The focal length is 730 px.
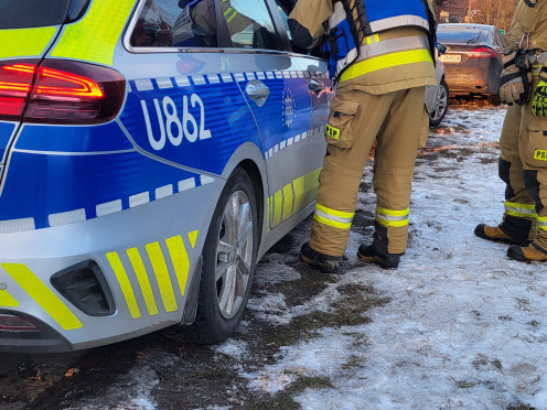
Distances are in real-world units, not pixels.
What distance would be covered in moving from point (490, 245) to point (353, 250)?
1.02 m

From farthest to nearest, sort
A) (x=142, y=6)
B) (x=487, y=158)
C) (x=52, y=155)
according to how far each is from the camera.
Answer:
(x=487, y=158)
(x=142, y=6)
(x=52, y=155)

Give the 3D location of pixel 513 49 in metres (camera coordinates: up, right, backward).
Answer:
(1.06, 1.64, -4.84)

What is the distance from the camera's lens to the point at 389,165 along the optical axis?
14.5 feet

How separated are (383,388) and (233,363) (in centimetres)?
66

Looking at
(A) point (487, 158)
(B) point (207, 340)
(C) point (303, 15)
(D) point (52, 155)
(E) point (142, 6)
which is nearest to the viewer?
(D) point (52, 155)

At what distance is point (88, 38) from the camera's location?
234cm

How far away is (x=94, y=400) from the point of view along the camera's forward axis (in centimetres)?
279

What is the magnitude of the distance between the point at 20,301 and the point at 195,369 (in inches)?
41.8

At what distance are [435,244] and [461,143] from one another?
499 centimetres

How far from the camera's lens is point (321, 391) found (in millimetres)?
2945

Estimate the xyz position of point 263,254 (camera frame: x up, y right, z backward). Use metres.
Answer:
(-0.25, -0.05, -3.74)

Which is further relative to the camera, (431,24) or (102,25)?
(431,24)

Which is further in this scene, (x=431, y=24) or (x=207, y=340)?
(x=431, y=24)

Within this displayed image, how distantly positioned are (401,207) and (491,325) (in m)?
1.07

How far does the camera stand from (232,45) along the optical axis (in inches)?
132

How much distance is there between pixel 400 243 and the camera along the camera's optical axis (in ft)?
14.9

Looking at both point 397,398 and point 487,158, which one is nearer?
point 397,398

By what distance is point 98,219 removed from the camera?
231 centimetres

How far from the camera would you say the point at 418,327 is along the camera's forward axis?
3.61m

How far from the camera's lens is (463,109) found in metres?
13.8

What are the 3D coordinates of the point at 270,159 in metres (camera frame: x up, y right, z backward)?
(0.23, -0.01, -3.63)

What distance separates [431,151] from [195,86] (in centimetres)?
668
